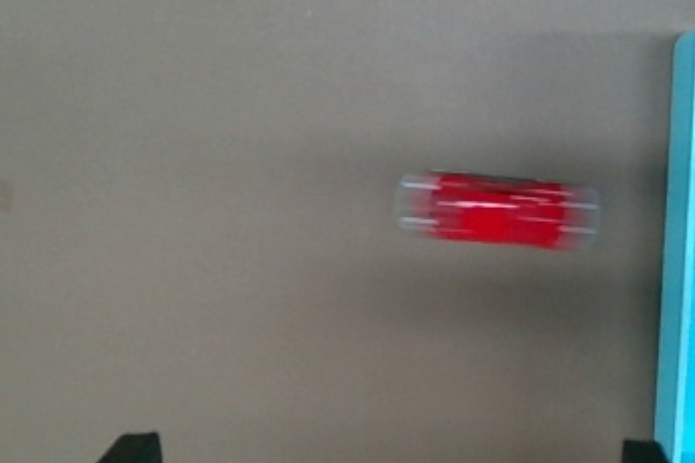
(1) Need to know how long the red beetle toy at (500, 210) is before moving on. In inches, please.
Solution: Around 5.3 in long.
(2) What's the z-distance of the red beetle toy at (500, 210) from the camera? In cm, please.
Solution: The camera is 49.4 cm from the red beetle toy at (500, 210).
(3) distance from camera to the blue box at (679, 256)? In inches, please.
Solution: Roughly 18.6 in from the viewpoint.
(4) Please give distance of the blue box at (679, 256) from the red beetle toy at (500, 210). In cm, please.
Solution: 11.3 cm or so.
